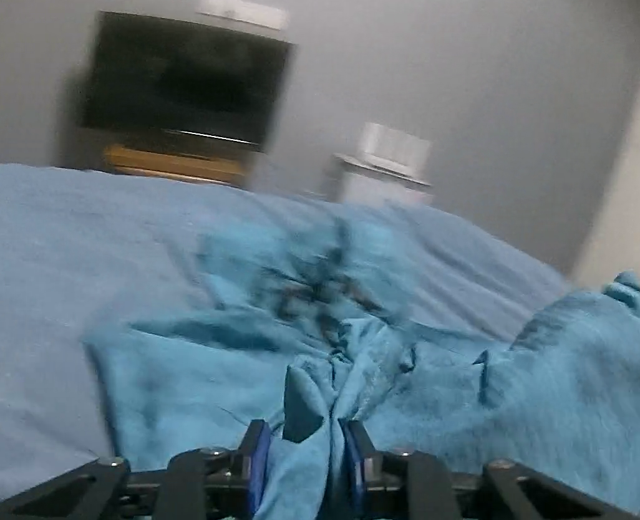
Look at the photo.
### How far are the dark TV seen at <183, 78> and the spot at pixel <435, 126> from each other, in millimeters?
1244 millimeters

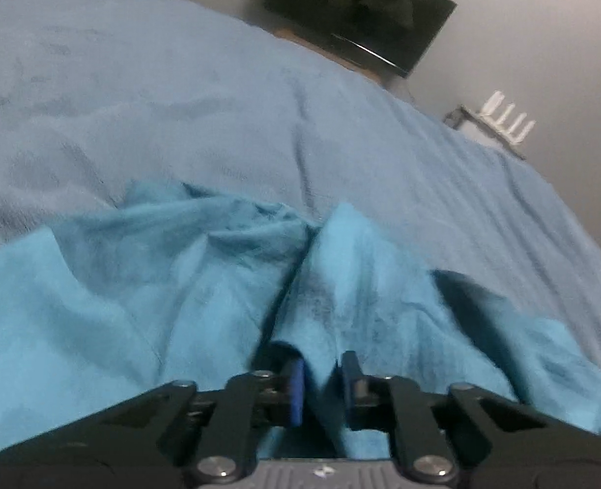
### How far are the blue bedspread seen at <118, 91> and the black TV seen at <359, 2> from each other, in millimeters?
1489 millimeters

